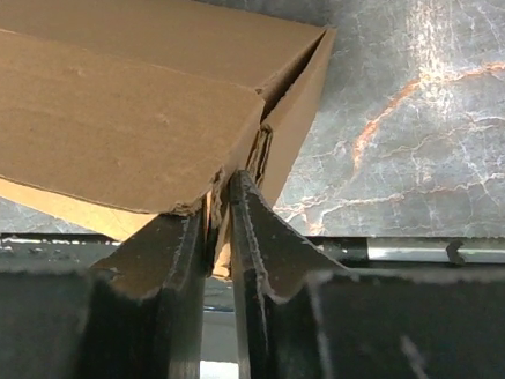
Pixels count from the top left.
Input: how far sideways is the box at (80,94) from the tool tip
(Unit: metres)
Output: 0.044 metres to the left
Input: Forward gap along the tool axis between gripper tips and the box at (80,94) in metres?
Output: 0.028 metres
